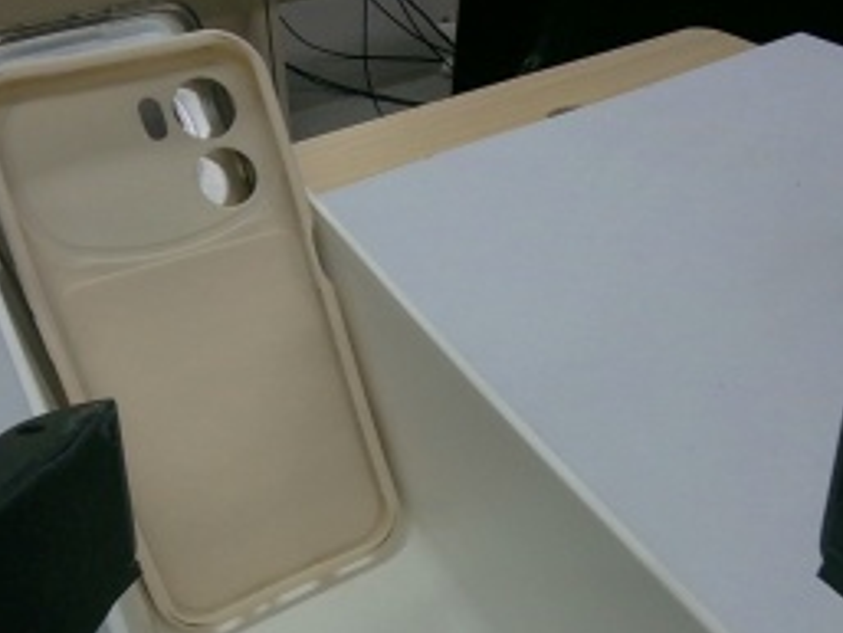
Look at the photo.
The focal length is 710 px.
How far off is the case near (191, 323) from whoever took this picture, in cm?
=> Around 21.5 cm.
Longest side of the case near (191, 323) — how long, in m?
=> I'd say 0.173 m.
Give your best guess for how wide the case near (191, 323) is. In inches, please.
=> About 3.3 in, judging by the image.
